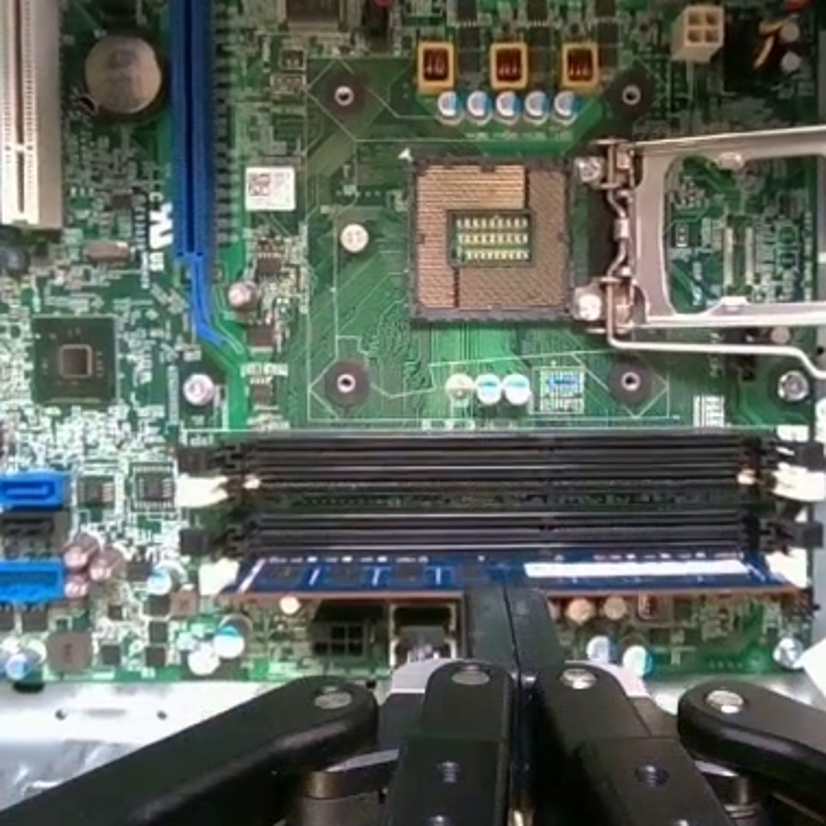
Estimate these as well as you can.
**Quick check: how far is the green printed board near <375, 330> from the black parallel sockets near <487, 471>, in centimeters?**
4.7 cm

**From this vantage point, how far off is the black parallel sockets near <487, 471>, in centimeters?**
22.4 cm

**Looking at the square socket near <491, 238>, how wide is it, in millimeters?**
41 mm

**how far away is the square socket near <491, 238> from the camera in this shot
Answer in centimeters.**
22.6 cm

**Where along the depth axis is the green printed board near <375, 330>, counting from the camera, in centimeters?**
22.8 cm

